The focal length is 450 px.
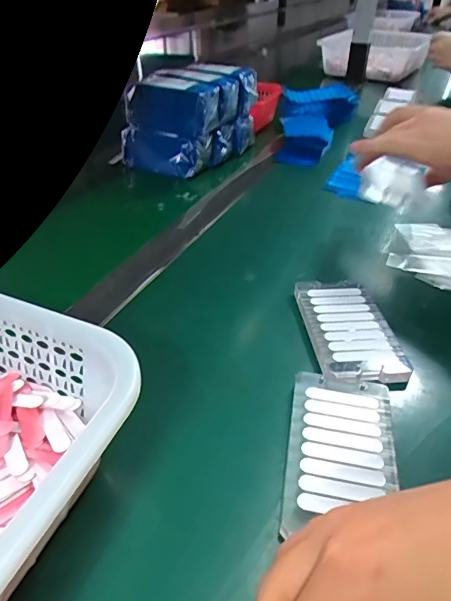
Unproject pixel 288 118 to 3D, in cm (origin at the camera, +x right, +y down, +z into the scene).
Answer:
(11.7, -33.6, 83.0)

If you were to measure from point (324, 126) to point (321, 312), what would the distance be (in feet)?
1.65

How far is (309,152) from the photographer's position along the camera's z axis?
2.317 ft

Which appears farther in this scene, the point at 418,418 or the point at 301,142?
the point at 301,142

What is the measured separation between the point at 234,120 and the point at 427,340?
46.6 cm

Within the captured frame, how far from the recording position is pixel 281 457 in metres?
0.30

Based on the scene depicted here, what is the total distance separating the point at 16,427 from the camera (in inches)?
10.75

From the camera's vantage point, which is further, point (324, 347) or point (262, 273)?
point (262, 273)

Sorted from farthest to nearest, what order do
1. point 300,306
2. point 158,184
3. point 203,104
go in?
point 158,184 > point 203,104 > point 300,306

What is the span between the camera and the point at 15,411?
0.28 metres

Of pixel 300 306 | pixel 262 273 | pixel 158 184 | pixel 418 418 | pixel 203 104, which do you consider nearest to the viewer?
pixel 418 418

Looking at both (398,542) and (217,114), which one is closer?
(398,542)

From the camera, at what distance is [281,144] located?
2.393 ft

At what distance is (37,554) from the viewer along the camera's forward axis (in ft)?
0.78

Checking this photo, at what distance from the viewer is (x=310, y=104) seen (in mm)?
825

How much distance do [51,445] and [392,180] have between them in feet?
1.47

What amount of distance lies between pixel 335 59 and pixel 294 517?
45.56 inches

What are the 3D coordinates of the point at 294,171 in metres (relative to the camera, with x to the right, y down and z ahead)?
(0.105, -0.195, 0.681)

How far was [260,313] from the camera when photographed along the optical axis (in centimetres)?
41.5

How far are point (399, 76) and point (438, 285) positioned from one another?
0.83m

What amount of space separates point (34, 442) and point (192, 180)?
491 millimetres

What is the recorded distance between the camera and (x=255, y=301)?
0.43 meters

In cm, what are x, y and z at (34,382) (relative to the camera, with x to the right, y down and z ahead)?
(-12.6, 5.4, 29.8)
